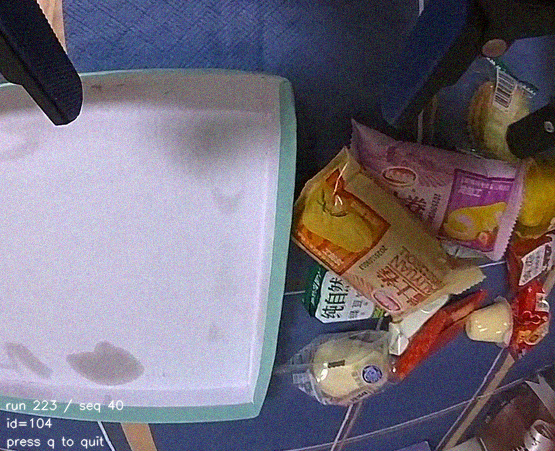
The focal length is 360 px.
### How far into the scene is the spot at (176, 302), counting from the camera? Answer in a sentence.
I'd estimate 218 millimeters.

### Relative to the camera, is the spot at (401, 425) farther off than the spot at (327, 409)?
yes

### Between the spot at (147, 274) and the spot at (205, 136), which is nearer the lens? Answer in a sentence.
The spot at (205, 136) is closer to the camera.

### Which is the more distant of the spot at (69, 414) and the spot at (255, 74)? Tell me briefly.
Farther: the spot at (69, 414)

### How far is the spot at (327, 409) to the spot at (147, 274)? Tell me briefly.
~222 millimeters

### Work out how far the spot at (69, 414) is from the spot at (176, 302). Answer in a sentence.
I get 134 millimeters.

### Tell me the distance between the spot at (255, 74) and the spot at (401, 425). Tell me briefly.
About 413 millimeters.

